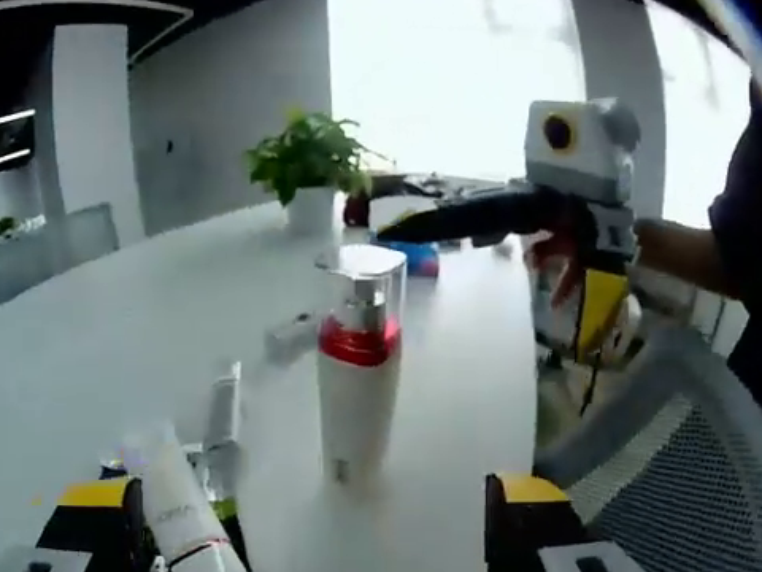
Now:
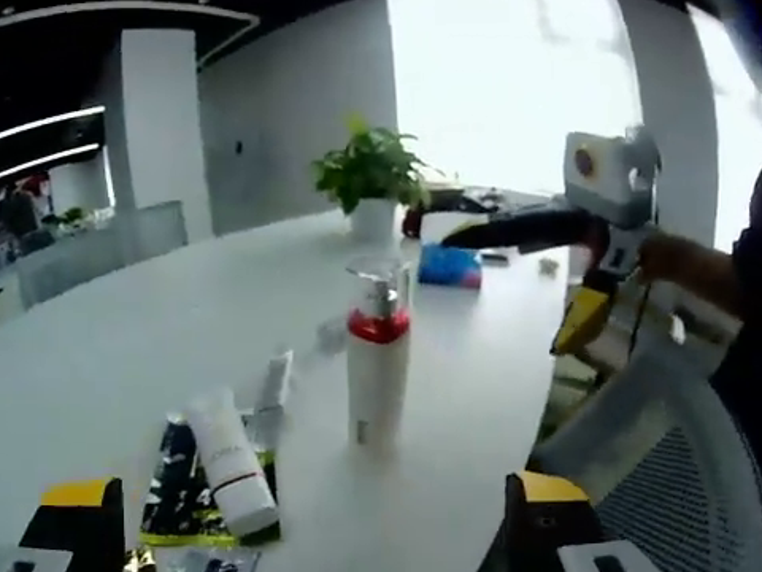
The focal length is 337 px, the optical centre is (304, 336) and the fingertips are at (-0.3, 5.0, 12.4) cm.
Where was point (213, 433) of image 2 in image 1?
[154, 482]
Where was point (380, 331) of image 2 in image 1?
[364, 346]
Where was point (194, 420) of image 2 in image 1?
[130, 461]
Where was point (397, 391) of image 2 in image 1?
[386, 413]
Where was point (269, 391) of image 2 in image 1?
[217, 422]
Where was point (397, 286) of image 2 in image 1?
[386, 288]
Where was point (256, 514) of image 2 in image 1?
out of view
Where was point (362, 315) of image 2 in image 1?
[339, 324]
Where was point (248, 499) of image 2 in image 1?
out of view
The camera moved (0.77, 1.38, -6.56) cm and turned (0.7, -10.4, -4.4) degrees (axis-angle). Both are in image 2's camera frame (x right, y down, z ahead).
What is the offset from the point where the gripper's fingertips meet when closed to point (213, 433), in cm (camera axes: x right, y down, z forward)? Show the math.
In image 1: (154, 482)
Lens distortion: too large to triangulate
Depth by eye ≈ 28.4 cm
Right of the camera ≈ -8.2 cm
Down from the camera ≈ 8.7 cm
From the fingertips = (right, down, depth) - fingertips = (-8.2, 8.7, 28.4) - (-0.3, 5.0, 12.4) = (-7.9, 3.7, 16.0) cm
Would closing now pinch that exact spot? no
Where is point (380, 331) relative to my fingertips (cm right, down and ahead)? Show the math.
In image 1: (364, 346)
Lens distortion: small
Corrected for the turn = (364, 346) rotated by (-0.7, 10.4, 4.4) degrees = (429, 358)
Disparity in x = 429 - 380 = 49 px
Pixels from centre = 429 - 304 = 125 px
Depth = (focal length · move right - pixels from centre · move ahead) / disparity = (337 · 0.77 - 125 · (-6.56)) / 49 = (259.49 - (-820)) / 49 = 1079.49 / 49 = 22.0 cm
Right of the camera = (x - centre x) · depth / focal length = (380 - 304) · 22.0 / 337 = 5.0 cm
Down from the camera = (y - centre y) · depth / focal length = (331 - 336) · 22.0 / 337 = -0.3 cm
From the fingertips = (right, down, depth) - fingertips = (5.0, -0.3, 22.0) - (-0.3, 5.0, 12.4) = (5.3, -5.3, 9.6) cm
Would closing now pinch that exact spot? no
